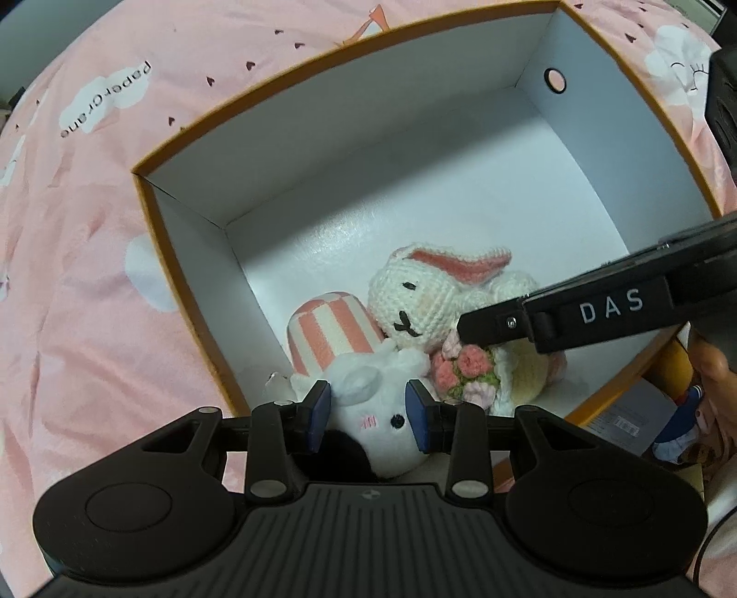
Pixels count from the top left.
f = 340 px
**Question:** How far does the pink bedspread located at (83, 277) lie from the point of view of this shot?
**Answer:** 0.209 metres.

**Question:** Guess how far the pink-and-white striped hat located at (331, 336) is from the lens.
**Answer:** 0.180 metres.

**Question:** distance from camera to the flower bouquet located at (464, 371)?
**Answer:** 0.168 metres.

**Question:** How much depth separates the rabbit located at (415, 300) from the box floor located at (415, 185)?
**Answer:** 0.062 metres.

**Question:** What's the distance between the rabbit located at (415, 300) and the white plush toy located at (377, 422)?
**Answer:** 0.074 metres.

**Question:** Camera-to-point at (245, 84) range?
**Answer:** 0.273 metres.

